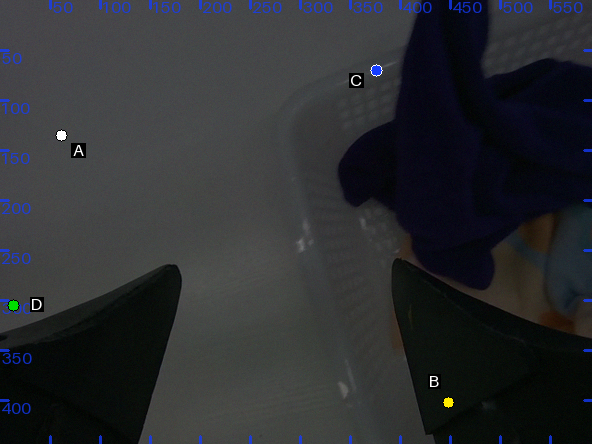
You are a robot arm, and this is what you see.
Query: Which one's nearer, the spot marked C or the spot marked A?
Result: The spot marked C.
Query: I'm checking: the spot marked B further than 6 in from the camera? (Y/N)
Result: N.
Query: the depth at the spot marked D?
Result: 15.4 in.
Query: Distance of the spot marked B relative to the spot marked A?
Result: 17.9 in.
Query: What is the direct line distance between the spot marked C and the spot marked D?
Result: 17.1 in.
